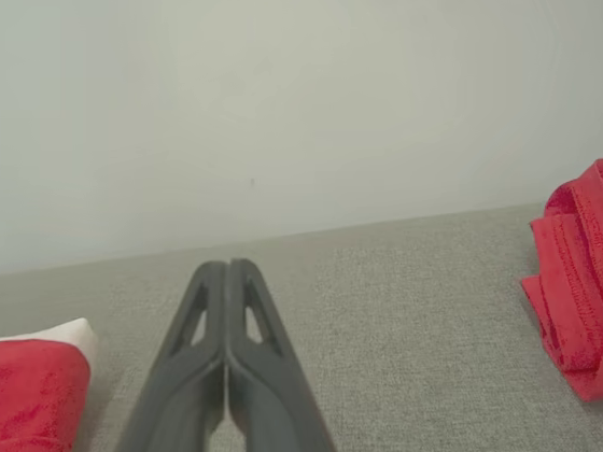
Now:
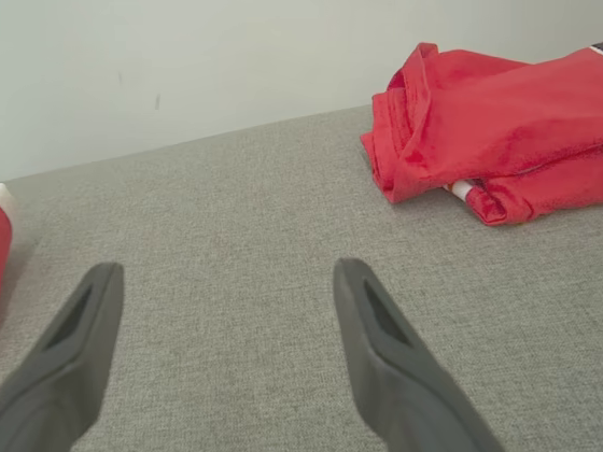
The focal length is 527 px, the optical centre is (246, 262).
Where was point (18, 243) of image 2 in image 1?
[96, 382]
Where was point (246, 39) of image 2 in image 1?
[357, 122]
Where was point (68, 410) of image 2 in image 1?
on the gripper
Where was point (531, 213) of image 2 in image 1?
out of view
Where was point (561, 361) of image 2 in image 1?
out of view
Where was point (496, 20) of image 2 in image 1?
out of view
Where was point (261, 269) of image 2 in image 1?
out of view
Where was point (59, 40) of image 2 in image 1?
[157, 116]
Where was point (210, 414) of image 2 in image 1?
out of view
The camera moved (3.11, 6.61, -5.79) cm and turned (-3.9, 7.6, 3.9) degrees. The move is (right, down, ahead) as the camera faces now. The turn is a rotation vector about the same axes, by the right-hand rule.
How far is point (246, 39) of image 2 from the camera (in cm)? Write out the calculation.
Same point in image 1: (357, 122)
Lens distortion: small
Corrected for the turn = (357, 122) rotated by (3.9, -7.6, -3.9) degrees = (276, 81)
Parallax in y = 81 − 39 = 42 px
Pixels from centre = 81 − 262 = -181 px
Depth = (focal length × move down − pixels from centre × move ahead) / parallax = (527 × 6.61 − (-181) × (-5.79)) / 42 = (3483.47 − 1047.99) / 42 = 2435.48 / 42 = 58.0 cm
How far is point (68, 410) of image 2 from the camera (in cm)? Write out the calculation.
Same point in image 1: it moves with the camera, so can't triangulate
Estimated depth ≈ 8.4 cm
